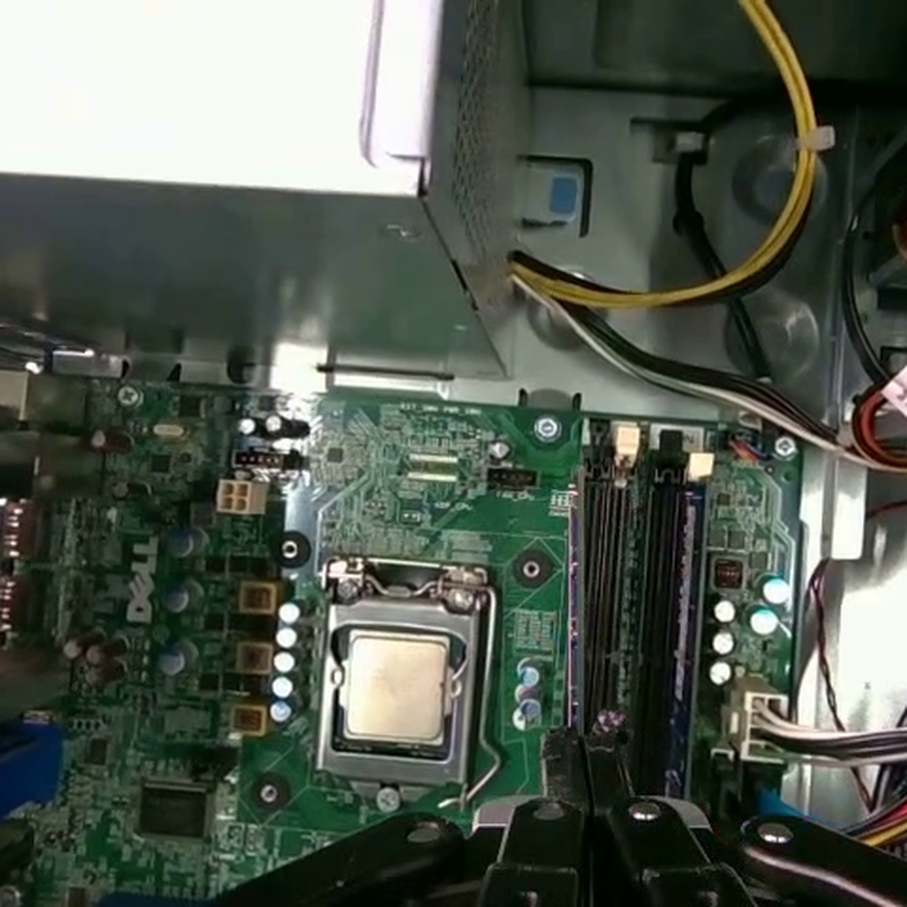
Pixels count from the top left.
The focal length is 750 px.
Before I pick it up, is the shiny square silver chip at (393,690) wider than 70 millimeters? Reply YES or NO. NO.
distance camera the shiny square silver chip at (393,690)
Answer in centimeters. Around 22.4 centimeters.
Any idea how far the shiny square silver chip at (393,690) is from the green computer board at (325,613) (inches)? Around 1.2 inches.
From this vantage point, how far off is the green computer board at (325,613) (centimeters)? Around 22.7 centimeters.
